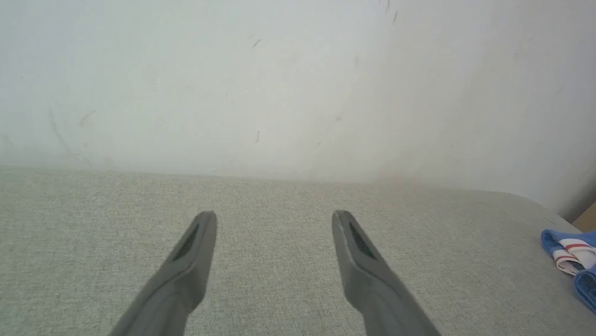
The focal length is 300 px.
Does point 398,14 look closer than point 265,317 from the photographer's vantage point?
No

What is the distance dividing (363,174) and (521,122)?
34.8 cm

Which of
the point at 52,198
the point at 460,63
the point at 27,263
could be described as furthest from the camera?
the point at 460,63

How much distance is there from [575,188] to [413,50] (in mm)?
752

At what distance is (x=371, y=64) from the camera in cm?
44.8

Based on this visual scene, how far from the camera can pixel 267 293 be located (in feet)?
0.675

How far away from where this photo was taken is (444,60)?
481 millimetres

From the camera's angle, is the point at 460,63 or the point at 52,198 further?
the point at 460,63

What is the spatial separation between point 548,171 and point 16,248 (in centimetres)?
99.3

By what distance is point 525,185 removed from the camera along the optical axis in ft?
2.489

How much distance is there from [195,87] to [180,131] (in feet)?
0.230

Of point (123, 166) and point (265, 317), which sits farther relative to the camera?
point (123, 166)

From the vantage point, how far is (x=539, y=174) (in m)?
0.743

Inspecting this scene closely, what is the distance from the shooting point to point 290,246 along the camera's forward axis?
0.839ft

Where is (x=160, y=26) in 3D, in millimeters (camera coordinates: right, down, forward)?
(-161, -165, 342)

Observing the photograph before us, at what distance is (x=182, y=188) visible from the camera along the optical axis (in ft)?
0.995

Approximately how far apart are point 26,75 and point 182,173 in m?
0.222

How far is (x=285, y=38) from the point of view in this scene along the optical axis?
0.392 m

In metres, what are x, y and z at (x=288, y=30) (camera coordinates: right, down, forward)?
(-0.014, -0.177, 0.386)

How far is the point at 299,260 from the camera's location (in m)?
0.243

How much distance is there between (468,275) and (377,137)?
0.293 metres

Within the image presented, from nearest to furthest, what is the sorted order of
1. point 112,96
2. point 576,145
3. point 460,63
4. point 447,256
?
1. point 447,256
2. point 112,96
3. point 460,63
4. point 576,145

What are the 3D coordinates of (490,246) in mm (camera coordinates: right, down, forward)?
(223, 91, 347)
